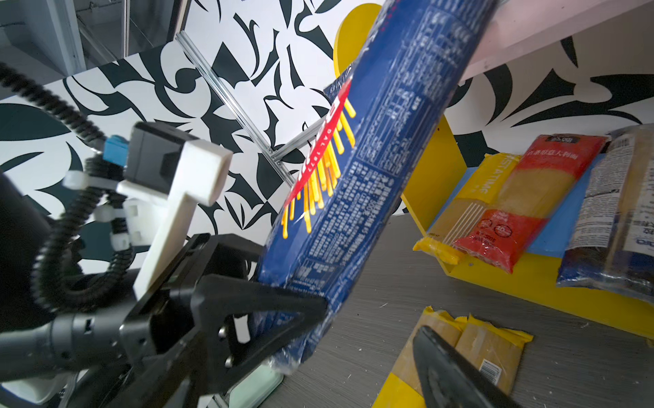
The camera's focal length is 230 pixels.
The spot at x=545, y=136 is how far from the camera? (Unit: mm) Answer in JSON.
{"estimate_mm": 416}
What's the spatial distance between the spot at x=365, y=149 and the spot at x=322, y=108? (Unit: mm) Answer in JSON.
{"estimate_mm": 695}
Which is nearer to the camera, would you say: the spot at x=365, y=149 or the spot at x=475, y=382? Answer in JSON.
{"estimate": "spot at x=475, y=382"}
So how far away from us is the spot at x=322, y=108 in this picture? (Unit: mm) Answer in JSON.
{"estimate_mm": 752}
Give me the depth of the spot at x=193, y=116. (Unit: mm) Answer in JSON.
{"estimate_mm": 832}
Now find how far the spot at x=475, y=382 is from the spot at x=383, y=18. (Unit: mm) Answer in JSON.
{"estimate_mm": 145}
